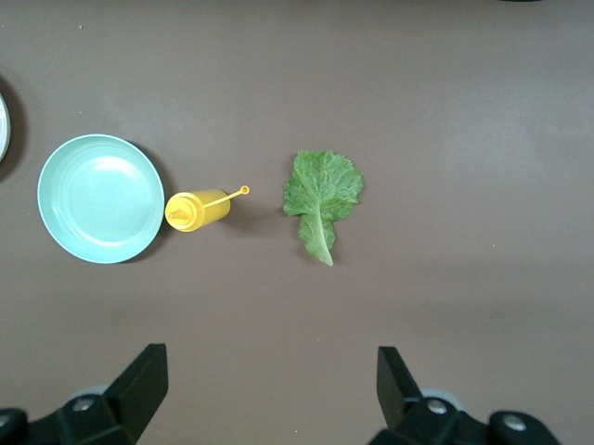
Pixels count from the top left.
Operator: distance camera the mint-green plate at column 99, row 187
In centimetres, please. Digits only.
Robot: 56.2
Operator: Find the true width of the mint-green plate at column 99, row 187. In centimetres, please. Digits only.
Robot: 19.5
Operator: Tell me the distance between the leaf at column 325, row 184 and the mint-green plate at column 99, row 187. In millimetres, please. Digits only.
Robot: 354
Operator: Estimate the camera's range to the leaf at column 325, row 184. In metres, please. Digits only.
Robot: 0.537
